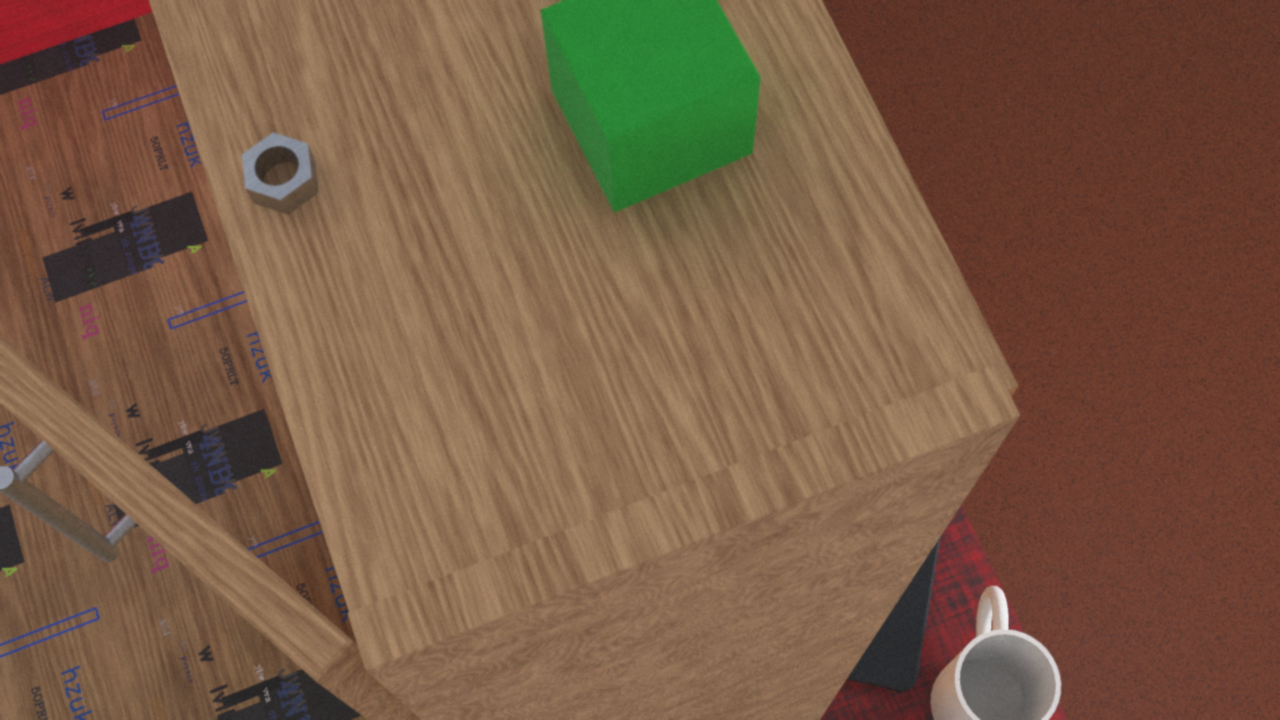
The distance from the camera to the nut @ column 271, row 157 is 45.6 cm.
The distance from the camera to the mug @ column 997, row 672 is 106.9 cm.
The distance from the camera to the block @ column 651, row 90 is 41.6 cm.
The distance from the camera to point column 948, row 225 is 214.7 cm.
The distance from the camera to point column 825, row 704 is 93.7 cm.
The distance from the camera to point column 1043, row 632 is 194.8 cm.
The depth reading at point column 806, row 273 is 44.5 cm.
